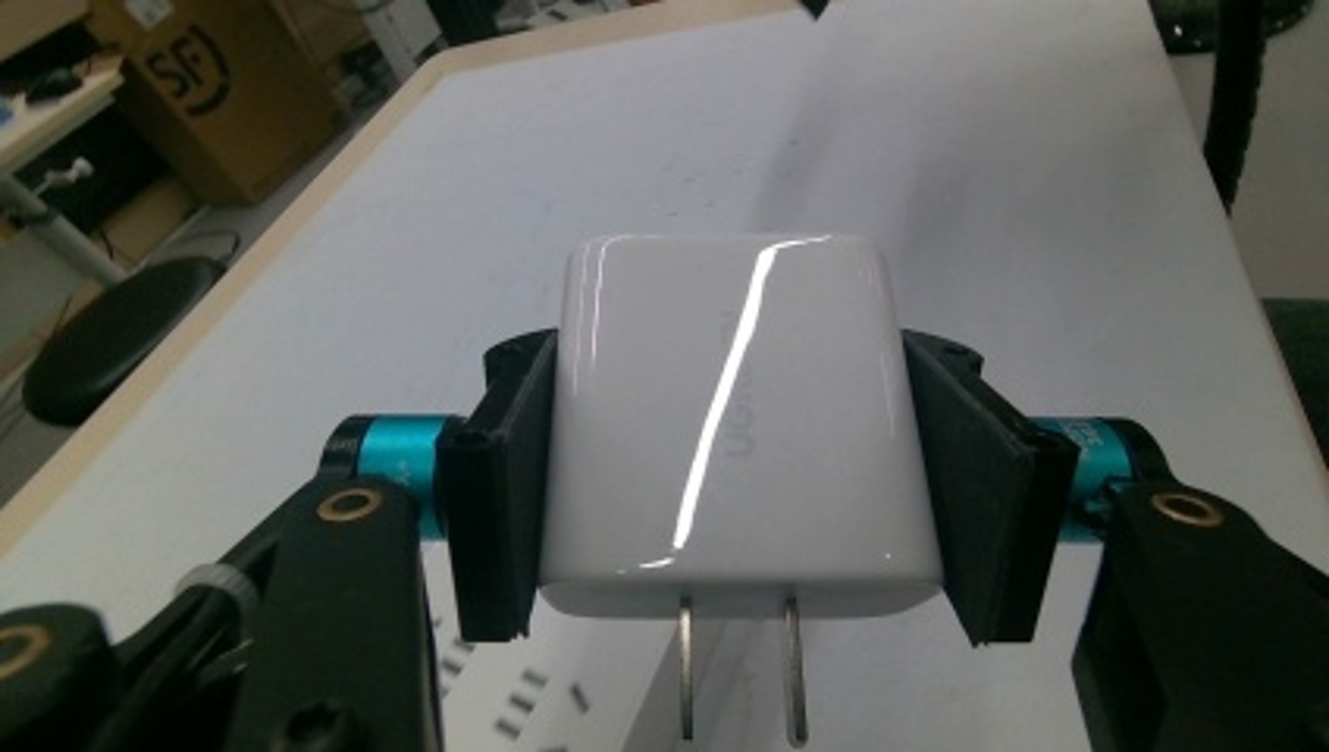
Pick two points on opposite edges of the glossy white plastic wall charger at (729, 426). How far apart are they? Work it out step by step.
Real span ≈ 4.6 cm
Edge pixels: (556, 426), (913, 426)
Span in pixels = 913 − 556 = 357 px
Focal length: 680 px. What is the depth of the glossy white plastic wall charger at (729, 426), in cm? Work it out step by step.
Distance from the camera = focal length × real span ÷ span in pixels = 680 × 4.6 ÷ 357 = 8.8 cm
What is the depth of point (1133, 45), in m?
0.329
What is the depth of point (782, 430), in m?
0.086
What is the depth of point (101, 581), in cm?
29.2
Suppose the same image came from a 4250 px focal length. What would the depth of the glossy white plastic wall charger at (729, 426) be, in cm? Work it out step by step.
Distance from the camera = focal length × real span ÷ span in pixels = 4250 × 4.6 ÷ 357 = 54.8 cm
